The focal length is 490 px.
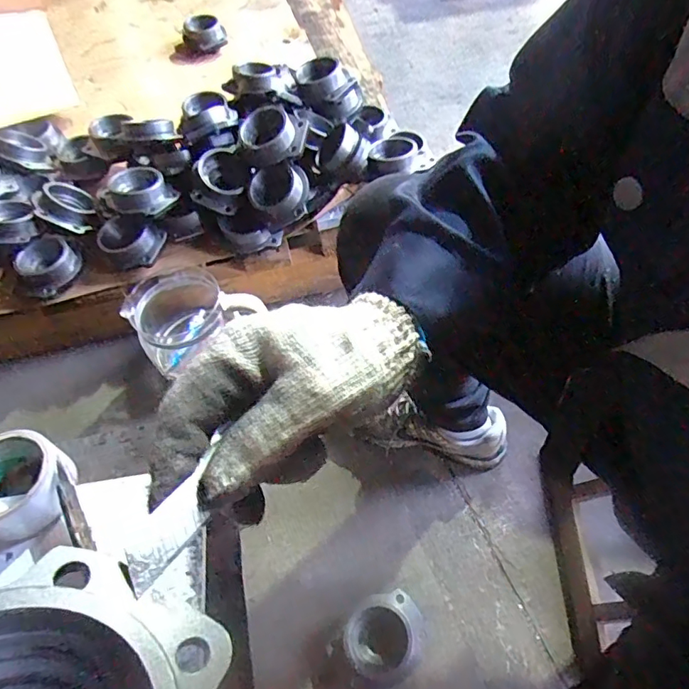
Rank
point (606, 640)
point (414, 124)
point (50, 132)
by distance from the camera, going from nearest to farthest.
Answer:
1. point (606, 640)
2. point (50, 132)
3. point (414, 124)

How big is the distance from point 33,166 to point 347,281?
0.818 metres

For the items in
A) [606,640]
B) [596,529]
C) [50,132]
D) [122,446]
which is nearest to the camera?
[122,446]

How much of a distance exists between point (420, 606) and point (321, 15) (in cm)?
155.2

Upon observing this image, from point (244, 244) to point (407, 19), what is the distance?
131.9 cm

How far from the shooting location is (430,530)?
69.2cm

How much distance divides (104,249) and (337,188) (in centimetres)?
40.5

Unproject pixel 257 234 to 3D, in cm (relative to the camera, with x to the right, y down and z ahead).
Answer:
(-14.4, -18.2, 83.6)

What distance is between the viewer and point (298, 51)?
1.339 m

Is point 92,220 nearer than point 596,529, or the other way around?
point 596,529

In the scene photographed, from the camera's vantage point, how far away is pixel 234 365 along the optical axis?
8.29 inches

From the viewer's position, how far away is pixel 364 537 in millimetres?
693

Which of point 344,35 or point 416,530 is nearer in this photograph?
point 416,530

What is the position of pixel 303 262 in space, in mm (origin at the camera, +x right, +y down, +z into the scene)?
(-72, -146, 902)

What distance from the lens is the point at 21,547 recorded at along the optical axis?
17.64 inches

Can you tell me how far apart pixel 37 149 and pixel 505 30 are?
4.599 ft

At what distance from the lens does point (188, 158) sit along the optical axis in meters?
0.897

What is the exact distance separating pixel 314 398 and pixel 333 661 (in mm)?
539

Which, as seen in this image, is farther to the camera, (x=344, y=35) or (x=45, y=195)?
(x=344, y=35)

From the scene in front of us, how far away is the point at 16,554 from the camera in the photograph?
0.445m

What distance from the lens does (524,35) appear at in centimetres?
159.4

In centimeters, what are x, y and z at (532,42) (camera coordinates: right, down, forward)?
(11.7, -18.5, 30.6)

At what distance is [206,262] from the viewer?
877 mm
